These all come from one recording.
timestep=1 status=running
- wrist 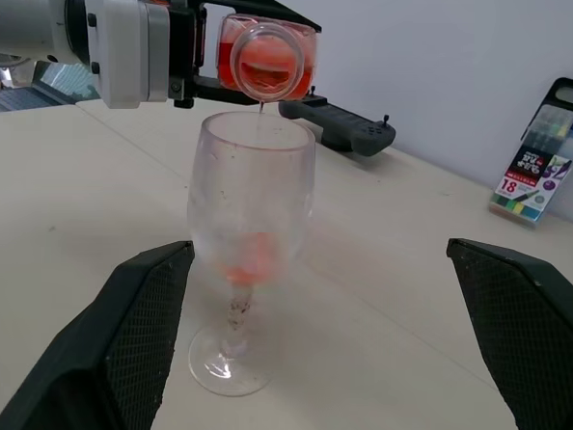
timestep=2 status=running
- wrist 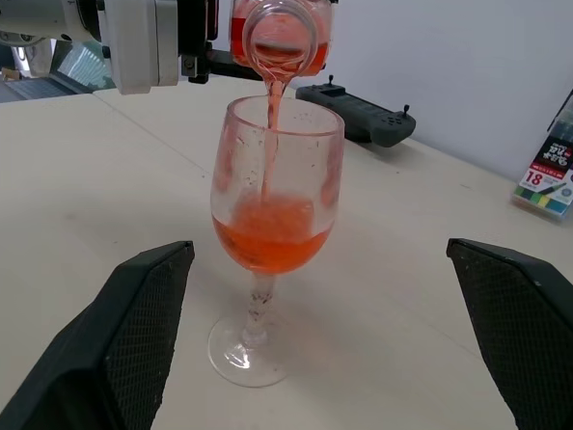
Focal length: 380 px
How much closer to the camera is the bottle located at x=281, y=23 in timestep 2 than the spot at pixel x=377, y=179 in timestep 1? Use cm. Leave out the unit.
40.2

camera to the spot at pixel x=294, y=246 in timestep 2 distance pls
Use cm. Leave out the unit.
19.1

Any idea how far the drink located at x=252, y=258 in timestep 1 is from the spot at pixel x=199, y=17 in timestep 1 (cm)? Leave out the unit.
12.7

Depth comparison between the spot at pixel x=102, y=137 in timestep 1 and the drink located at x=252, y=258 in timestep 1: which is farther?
spot at pixel x=102, y=137 in timestep 1

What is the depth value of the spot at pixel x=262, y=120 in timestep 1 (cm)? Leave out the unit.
19.7

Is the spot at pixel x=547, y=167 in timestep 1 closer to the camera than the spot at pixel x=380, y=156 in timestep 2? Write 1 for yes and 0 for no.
1

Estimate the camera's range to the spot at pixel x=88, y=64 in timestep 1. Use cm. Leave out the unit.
21.9

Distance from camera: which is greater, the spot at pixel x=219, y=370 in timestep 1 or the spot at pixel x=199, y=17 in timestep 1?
spot at pixel x=219, y=370 in timestep 1

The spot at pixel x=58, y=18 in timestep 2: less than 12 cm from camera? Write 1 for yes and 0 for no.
0

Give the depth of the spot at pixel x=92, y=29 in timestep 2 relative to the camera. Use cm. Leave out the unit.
20.0

